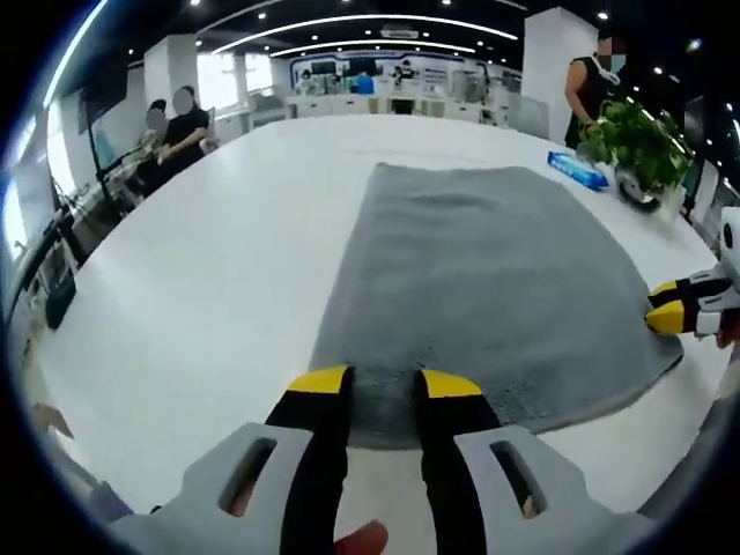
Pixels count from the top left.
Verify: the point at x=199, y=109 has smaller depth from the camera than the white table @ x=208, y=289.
no
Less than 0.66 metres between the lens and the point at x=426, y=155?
yes
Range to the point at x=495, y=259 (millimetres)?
around 187 millimetres
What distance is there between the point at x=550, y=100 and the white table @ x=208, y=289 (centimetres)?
around 377.9 centimetres
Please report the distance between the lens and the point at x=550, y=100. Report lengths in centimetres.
around 203.9 centimetres
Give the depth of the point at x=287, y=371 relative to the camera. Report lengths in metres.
around 0.124 metres
